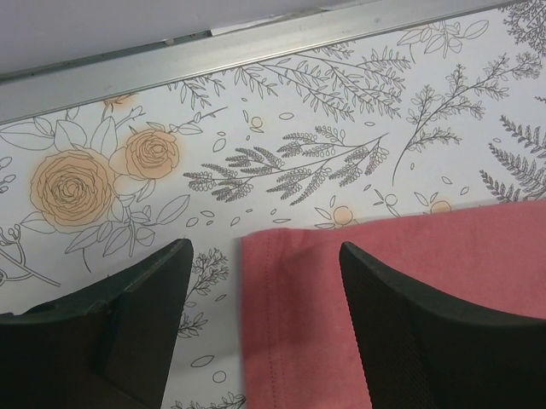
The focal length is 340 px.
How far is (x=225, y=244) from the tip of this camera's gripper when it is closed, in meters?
0.028

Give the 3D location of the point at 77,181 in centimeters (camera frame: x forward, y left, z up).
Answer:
(16.3, 9.3, 1.3)

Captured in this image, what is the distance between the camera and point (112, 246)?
0.532ft

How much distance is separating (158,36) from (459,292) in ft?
0.727

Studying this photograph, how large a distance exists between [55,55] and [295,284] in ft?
0.584

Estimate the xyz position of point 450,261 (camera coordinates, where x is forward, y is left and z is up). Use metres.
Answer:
(0.183, -0.101, -0.030)

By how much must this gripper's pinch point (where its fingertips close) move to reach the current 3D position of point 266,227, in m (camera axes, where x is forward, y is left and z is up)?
(0.024, -0.002, 0.008)

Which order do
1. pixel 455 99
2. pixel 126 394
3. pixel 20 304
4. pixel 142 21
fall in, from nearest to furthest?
1. pixel 126 394
2. pixel 20 304
3. pixel 142 21
4. pixel 455 99

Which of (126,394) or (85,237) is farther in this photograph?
(85,237)

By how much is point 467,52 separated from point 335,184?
12.0 cm

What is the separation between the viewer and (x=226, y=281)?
16.8 centimetres

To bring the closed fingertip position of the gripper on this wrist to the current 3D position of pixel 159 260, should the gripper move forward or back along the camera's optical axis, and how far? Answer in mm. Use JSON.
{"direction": "back", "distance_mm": 35}

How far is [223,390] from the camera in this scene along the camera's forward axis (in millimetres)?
162

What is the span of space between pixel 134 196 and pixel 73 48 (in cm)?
9.0

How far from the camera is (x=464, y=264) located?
184 mm

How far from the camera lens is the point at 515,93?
203 mm

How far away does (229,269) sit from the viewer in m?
0.168

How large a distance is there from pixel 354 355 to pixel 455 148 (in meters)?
0.130

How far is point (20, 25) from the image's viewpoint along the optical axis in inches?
6.14

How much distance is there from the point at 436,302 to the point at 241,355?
11.3 cm

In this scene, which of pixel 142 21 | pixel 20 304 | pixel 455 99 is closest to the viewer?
pixel 20 304

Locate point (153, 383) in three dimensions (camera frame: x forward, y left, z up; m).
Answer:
(0.103, 0.035, -0.055)

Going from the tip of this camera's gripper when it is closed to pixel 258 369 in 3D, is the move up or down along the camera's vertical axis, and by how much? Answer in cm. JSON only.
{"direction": "down", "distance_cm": 6.2}

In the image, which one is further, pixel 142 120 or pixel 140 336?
pixel 142 120

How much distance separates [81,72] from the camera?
183 mm

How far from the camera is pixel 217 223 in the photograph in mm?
170

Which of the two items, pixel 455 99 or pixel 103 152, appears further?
pixel 455 99
